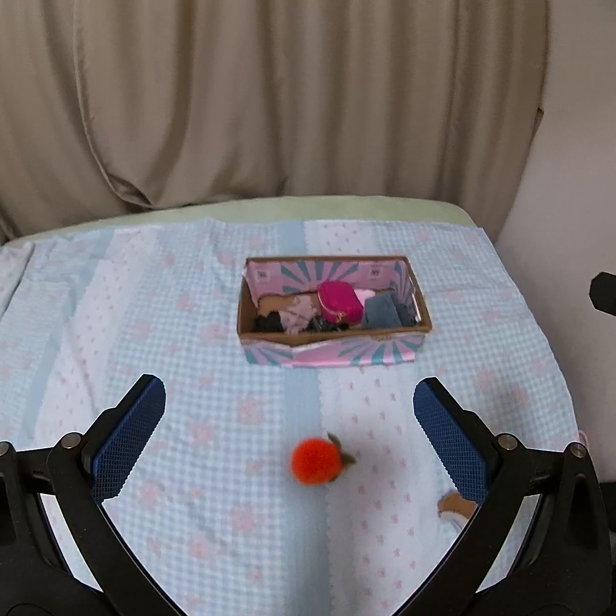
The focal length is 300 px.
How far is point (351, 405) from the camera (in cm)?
47.6
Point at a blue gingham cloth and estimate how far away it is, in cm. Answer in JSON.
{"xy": [211, 509], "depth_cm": 36.0}
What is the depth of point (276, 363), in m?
0.521
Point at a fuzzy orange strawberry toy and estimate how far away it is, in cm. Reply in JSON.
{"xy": [318, 461], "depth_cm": 36.9}
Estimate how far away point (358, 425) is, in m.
0.452
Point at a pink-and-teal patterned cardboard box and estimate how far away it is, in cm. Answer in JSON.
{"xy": [299, 274], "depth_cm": 58.2}
